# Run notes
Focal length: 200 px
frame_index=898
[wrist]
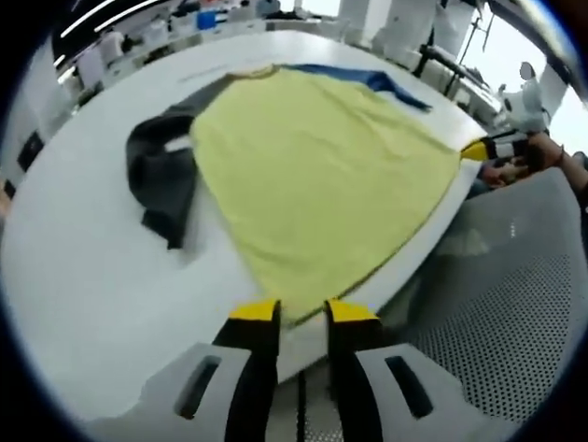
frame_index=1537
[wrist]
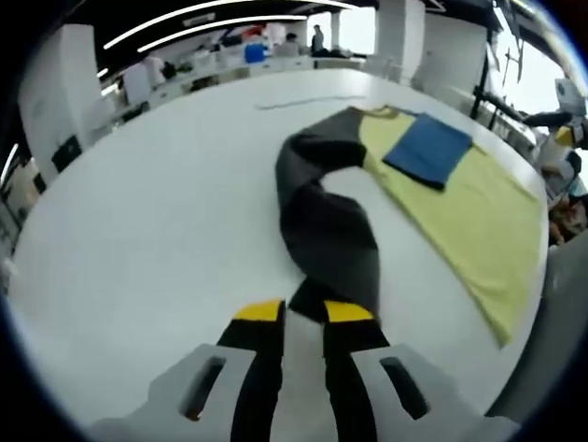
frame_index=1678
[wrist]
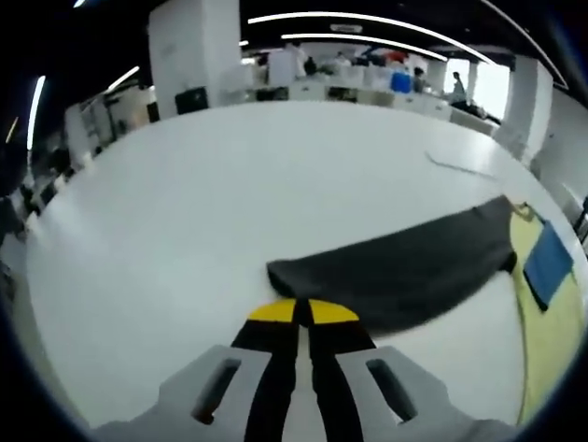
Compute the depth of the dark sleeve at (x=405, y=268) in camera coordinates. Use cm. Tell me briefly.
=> Maybe 15.7 cm.
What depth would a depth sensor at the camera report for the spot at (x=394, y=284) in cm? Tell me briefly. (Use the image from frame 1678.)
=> Depth: 14.7 cm.
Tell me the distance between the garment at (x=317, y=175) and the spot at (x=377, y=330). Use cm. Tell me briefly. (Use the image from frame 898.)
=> Somewhere around 15.2 cm.
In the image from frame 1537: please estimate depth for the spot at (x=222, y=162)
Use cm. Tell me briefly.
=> 24.3 cm from the camera.
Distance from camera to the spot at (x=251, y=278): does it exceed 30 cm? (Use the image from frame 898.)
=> no
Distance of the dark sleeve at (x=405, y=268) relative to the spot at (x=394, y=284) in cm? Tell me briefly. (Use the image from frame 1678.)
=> Around 2.2 cm, point to point.
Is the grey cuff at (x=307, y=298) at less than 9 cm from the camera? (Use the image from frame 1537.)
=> no
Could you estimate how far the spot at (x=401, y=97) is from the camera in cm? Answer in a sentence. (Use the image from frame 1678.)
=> It's 159.7 cm away.
